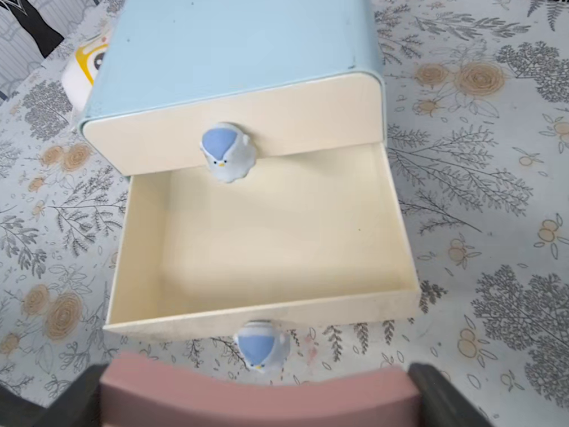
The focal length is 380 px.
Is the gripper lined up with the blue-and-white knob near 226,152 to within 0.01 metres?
No
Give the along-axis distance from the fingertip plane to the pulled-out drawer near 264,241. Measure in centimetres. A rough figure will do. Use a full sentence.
Only counting the approach direction, the pulled-out drawer near 264,241 is forward of the fingertip plane by 15 centimetres.
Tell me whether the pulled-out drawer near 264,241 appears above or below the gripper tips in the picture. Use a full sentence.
In the picture, the pulled-out drawer near 264,241 is above the gripper tips.
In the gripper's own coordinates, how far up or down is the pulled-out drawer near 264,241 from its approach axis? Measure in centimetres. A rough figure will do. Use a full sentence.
The TCP, moving up or down in gripper coordinates to center on the pulled-out drawer near 264,241, needs to go 7 centimetres down.
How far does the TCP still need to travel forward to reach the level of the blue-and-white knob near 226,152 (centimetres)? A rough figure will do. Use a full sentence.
In the gripper's forward direction, the gap from the tips to the blue-and-white knob near 226,152 measures 12 centimetres.
